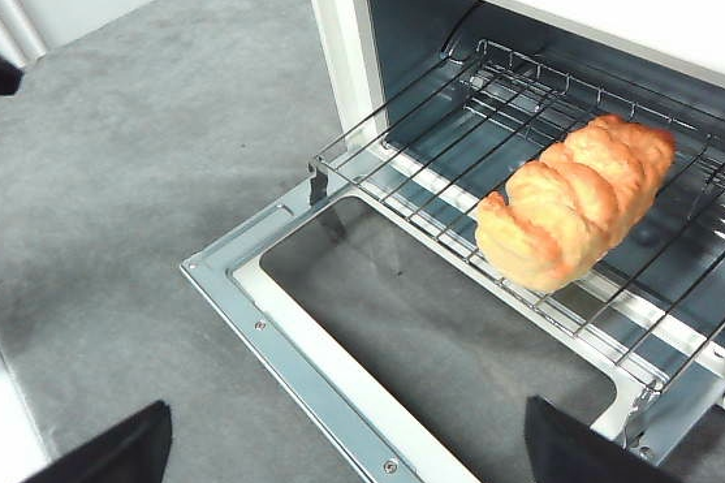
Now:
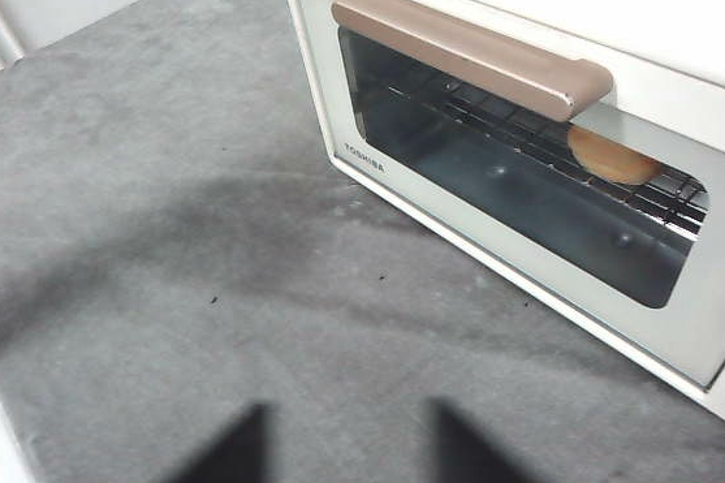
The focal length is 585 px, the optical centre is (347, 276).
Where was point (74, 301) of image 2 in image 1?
[95, 295]
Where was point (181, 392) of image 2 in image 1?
[200, 386]
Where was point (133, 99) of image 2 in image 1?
[153, 96]
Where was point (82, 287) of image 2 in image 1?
[103, 281]
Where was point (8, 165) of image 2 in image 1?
[31, 161]
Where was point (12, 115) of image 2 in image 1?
[34, 111]
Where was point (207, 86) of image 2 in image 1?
[227, 83]
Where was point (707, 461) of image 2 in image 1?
out of view
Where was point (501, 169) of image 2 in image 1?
hidden
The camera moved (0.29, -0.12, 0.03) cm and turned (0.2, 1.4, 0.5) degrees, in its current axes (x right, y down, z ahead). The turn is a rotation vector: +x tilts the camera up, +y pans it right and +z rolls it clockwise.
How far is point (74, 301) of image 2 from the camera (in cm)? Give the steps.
Same point in image 1: (95, 295)
Lens distortion: small
Corrected for the turn = (95, 295) rotated by (-0.2, -1.4, -0.5) degrees = (78, 300)
Shift in x = 78 - 74 = 4 px, too small to triangulate
Estimated depth: about 46.1 cm
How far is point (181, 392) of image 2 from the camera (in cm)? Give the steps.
Same point in image 1: (200, 386)
Lens distortion: small
Corrected for the turn = (200, 386) rotated by (-0.2, -1.4, -0.5) degrees = (186, 390)
Shift in x = 186 - 181 = 5 px, too small to triangulate
Estimated depth: about 39.3 cm
